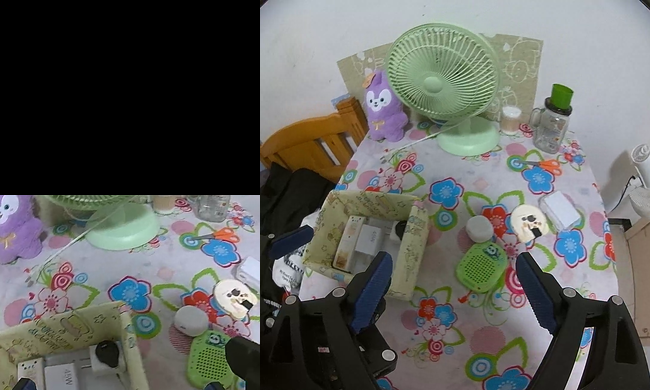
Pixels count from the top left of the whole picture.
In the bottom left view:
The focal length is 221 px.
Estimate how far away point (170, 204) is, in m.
0.471
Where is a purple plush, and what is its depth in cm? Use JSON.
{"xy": [10, 216], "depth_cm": 38.6}
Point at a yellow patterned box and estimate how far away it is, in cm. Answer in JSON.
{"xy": [138, 367], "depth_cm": 21.9}
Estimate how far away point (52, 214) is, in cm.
50.4
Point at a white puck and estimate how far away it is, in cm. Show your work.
Pixel: (191, 320)
Opposite edges: (177, 311), (206, 330)
Span in the image = √((206 - 177)² + (330 - 311)²) = 35 px
True span ≈ 5.3 cm
Depth = focal length · true span / span in the image = 221 · 5.3 / 35 = 33.5 cm
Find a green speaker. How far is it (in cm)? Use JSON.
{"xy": [209, 363], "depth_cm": 29.2}
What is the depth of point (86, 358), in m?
0.313
